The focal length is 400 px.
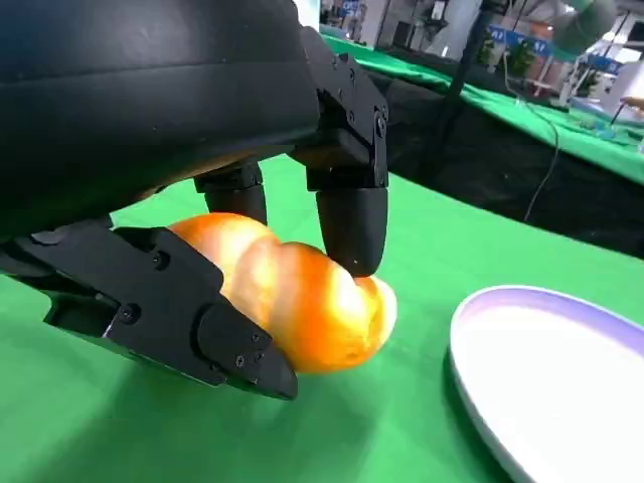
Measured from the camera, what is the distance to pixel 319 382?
0.208 m

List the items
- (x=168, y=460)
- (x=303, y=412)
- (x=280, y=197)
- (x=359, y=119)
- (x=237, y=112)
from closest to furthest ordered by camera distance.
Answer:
(x=237, y=112), (x=359, y=119), (x=168, y=460), (x=303, y=412), (x=280, y=197)

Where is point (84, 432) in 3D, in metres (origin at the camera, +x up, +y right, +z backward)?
(-0.076, -0.098, -0.157)

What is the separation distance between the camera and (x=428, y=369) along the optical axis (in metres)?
0.236

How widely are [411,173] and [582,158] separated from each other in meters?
0.336

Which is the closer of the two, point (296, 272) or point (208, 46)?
point (208, 46)

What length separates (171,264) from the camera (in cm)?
8.8

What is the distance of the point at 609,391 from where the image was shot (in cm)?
25.0

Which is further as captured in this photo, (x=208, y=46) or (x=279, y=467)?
(x=279, y=467)

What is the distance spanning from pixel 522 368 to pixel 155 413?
214 mm

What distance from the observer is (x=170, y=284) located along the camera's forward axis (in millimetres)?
87

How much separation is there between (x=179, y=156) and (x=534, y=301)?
11.91 inches

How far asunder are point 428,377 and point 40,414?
0.189 m

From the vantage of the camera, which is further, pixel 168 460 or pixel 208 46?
pixel 168 460

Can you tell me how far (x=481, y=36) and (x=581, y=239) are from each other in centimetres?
46.3

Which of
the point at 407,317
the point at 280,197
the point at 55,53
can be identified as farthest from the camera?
the point at 280,197

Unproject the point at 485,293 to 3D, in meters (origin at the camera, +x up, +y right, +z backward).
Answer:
(-0.035, 0.111, -0.278)

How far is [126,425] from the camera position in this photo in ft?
0.537

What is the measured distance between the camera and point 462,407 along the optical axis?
21.6 cm

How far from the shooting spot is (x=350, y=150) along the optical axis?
12.1 centimetres

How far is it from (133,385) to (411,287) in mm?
206

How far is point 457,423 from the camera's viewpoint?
20.6 centimetres

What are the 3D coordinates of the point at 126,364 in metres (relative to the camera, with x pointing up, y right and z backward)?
(-0.058, -0.096, -0.188)
